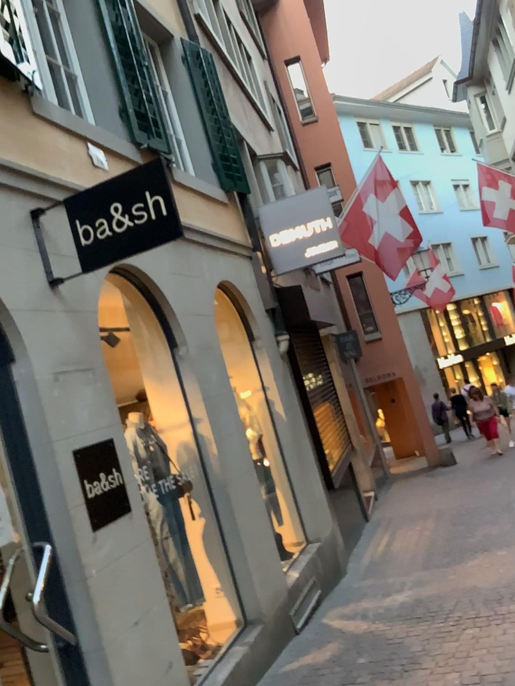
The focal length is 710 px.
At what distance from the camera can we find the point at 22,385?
329 centimetres

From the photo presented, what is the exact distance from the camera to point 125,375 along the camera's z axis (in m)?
4.48

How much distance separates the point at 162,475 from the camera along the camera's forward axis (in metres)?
4.84

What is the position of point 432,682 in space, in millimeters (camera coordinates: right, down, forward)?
(935, 1818, 3896)

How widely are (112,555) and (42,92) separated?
269cm

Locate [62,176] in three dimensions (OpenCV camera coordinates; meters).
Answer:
(-1.15, -0.98, 4.14)

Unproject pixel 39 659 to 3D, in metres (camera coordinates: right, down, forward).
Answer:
(-1.03, 1.48, 3.35)

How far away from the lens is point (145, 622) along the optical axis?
364 centimetres

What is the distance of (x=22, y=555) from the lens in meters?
3.25

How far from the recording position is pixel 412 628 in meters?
4.73

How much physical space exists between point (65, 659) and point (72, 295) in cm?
179

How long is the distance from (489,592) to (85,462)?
10.3ft

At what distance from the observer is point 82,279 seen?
3.95m

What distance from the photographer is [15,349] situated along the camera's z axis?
3278mm

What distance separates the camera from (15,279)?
336 cm
